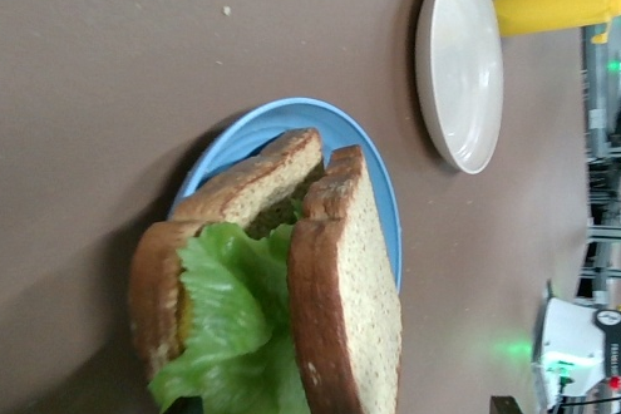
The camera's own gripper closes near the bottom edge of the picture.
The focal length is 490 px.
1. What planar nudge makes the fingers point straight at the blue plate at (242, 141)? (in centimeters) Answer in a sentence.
The sideways and vertical offset from the gripper's axis to the blue plate is 5.9 centimetres to the left and 9.6 centimetres up.
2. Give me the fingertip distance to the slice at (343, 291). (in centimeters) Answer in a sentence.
From the end effector fingertips to the slice at (343, 291) it is 3.9 centimetres.
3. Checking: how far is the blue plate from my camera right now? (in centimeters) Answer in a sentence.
The camera sees the blue plate at a depth of 24.6 centimetres.
